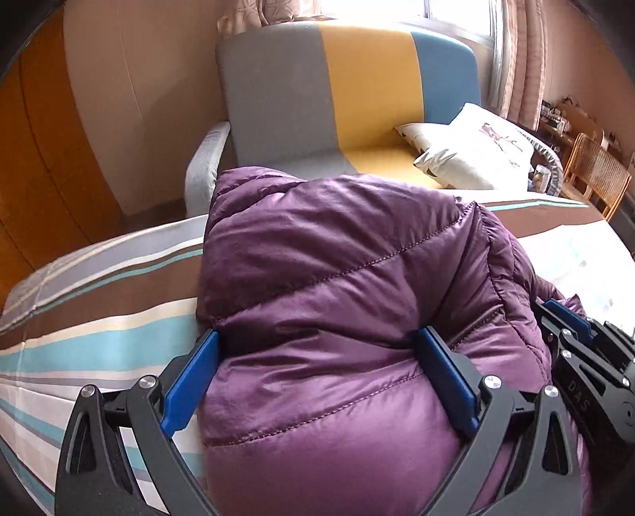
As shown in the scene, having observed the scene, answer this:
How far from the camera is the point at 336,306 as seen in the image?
9.9cm

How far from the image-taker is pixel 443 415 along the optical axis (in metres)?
0.071

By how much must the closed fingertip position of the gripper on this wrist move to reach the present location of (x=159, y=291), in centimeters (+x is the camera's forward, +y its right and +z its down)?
(6.4, -14.8, -1.1)

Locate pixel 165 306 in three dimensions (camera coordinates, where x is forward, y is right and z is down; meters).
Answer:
(0.182, -0.133, 0.035)

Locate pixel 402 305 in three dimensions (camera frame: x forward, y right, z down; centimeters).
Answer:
(10.4, 3.8, 1.7)

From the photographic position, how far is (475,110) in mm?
589

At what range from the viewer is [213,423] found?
0.262 feet

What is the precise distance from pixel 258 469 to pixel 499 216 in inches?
12.99

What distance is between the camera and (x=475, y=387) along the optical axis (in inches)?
2.51

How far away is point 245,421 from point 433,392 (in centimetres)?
7.6

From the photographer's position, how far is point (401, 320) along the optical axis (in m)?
0.103

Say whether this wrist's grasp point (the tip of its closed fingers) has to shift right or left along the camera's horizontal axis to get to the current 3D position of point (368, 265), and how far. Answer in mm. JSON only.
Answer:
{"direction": "right", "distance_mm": 22}

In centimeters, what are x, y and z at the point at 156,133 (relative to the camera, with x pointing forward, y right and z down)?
(88.2, -80.2, -65.6)

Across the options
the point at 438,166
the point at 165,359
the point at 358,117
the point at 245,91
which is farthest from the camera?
the point at 358,117

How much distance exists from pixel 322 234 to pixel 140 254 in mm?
245

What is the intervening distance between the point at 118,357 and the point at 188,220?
7.03 inches

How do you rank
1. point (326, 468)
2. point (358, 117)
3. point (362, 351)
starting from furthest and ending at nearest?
point (358, 117) > point (362, 351) > point (326, 468)

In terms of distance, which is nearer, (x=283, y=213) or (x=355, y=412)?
(x=355, y=412)

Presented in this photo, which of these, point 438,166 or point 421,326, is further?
point 438,166

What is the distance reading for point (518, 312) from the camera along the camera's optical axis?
9.2cm

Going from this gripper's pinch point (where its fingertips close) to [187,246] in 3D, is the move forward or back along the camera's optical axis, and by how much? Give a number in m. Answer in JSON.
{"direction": "forward", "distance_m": 0.099}

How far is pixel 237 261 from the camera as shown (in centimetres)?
10.9

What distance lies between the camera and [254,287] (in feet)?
0.346

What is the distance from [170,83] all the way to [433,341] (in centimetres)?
129.0

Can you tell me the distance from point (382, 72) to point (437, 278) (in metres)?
0.893

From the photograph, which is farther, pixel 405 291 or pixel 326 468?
pixel 405 291

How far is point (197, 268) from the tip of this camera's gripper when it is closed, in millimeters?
142
